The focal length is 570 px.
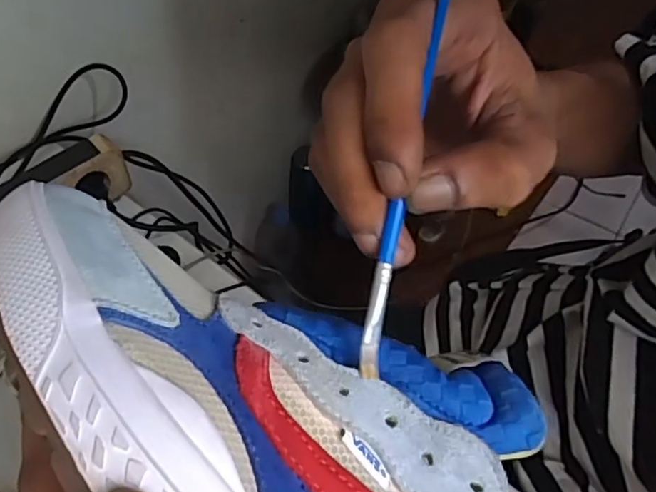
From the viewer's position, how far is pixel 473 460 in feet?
0.660

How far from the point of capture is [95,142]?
0.521 m

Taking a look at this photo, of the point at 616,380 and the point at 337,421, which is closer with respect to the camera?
the point at 337,421

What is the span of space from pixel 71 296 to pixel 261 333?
65 mm

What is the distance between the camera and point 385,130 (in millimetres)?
175

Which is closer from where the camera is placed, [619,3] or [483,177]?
[483,177]

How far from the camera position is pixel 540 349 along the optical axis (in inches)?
19.01

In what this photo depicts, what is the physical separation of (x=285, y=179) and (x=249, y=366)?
1004 mm

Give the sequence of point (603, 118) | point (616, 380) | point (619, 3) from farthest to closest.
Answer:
point (619, 3), point (616, 380), point (603, 118)

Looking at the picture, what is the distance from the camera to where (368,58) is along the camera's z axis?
0.174m

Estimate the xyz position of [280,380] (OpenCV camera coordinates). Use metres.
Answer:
(-0.016, 0.042, 0.187)

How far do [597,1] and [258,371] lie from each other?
4.124 feet

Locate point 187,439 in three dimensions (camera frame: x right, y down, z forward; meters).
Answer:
(-0.037, 0.051, 0.152)

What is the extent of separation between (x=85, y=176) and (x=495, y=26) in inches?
16.53

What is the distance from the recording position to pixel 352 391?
0.198m

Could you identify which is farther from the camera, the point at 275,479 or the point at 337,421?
the point at 337,421

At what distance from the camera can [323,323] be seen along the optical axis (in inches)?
8.55

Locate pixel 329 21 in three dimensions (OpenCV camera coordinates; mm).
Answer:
(3, -388, 965)

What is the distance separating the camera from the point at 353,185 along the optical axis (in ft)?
0.621

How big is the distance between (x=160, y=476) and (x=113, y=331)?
42mm

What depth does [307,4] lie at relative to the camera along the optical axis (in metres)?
0.915

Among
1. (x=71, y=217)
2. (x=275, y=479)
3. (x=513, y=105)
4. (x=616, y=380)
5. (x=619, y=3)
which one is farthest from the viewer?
(x=619, y=3)
